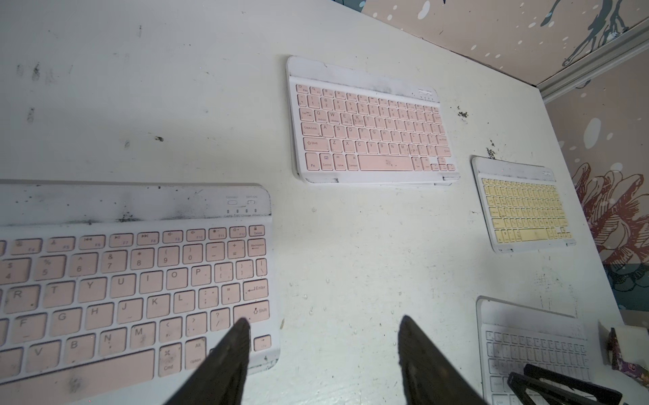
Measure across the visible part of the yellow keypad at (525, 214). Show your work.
Actual span: about 14.4 cm
Endpoints: (512, 163), (534, 249)
Span in the image = sqrt((534 - 512)^2 + (249 - 163)^2) = 89 px
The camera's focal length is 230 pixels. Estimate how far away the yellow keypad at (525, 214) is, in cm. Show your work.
Depth = focal length * actual span / span in the image = 230 * 14.4 / 89 = 37.2 cm
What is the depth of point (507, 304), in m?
0.31
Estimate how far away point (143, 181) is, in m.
0.19
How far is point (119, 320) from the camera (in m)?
0.16
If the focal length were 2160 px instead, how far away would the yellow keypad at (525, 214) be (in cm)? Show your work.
Depth = focal length * actual span / span in the image = 2160 * 14.4 / 89 = 349.5 cm
